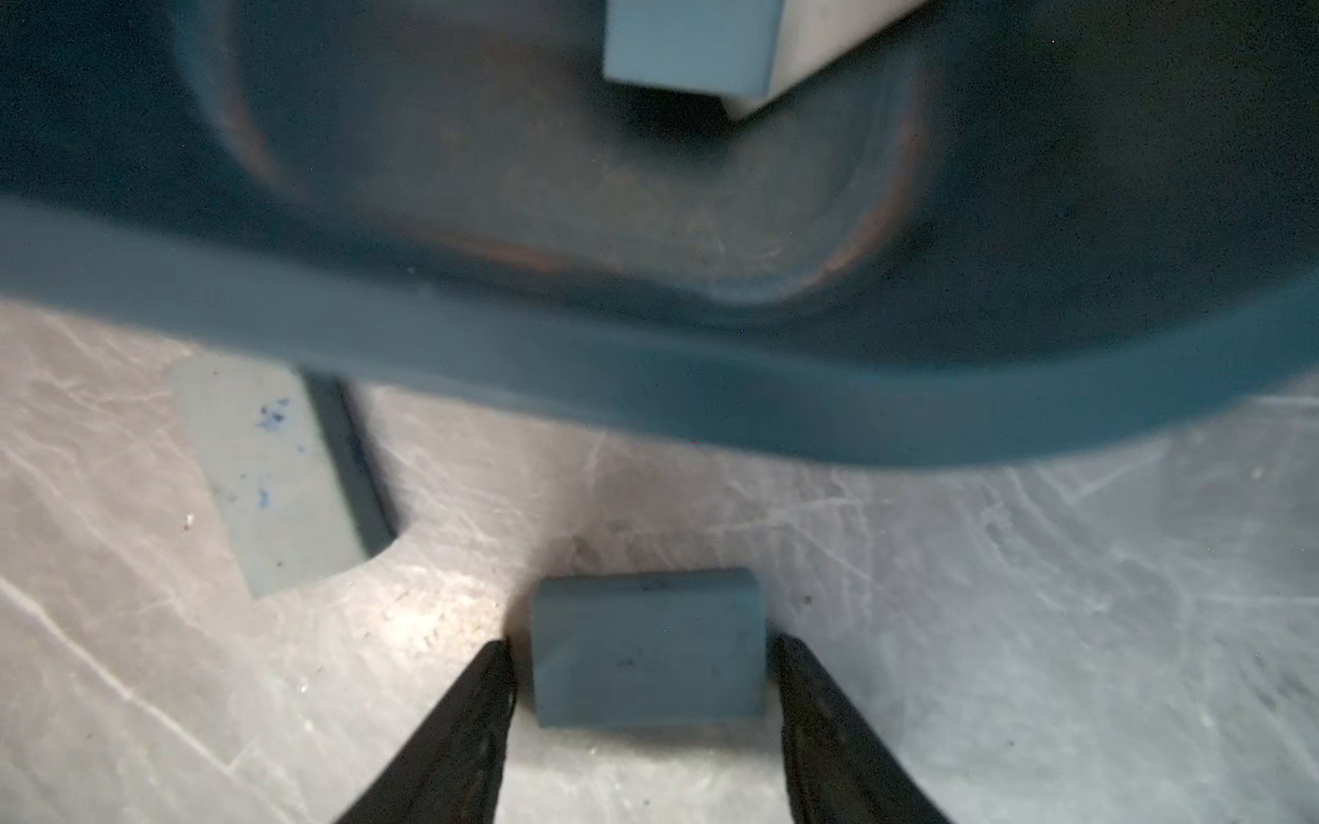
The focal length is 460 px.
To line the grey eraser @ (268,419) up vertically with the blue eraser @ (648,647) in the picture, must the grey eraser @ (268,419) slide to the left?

no

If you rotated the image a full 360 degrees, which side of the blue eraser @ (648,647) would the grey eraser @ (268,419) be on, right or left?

left

